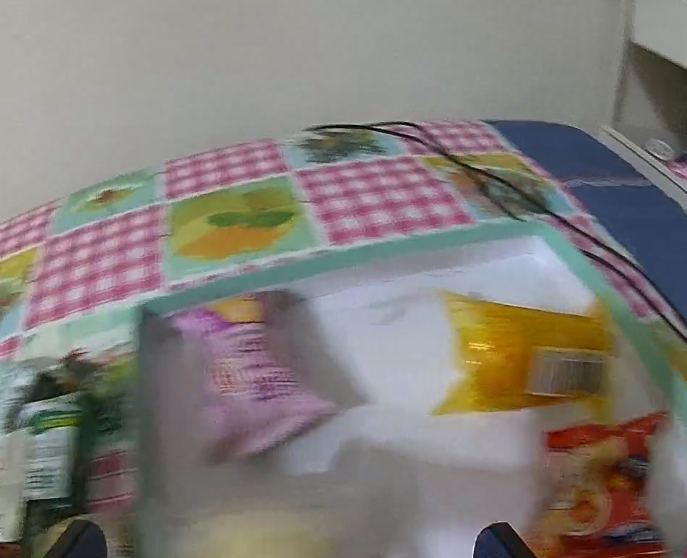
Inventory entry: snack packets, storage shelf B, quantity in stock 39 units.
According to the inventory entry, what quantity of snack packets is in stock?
The quantity in stock is 39 units.
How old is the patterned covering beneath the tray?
Its age cannot be determined from the photo.
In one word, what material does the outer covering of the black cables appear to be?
Plastic
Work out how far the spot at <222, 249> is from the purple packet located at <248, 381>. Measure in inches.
6.4
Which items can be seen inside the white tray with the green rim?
Purple, yellow and red packets; a blurred pale-yellow object
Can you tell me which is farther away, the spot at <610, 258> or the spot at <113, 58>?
spot at <113, 58>
